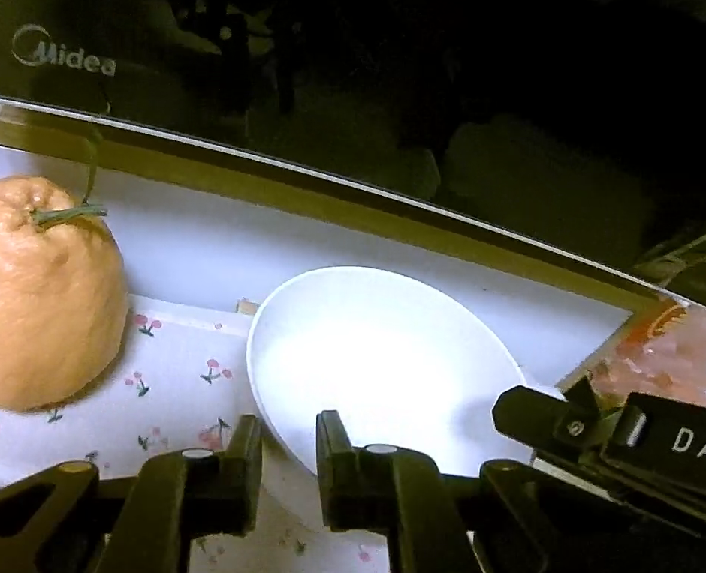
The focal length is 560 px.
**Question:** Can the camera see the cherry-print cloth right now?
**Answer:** yes

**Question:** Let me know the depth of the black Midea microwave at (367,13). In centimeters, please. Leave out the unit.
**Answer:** 17

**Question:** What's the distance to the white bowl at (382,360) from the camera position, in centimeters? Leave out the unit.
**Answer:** 24

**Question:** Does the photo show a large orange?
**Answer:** yes

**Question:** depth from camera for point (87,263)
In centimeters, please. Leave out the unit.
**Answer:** 20

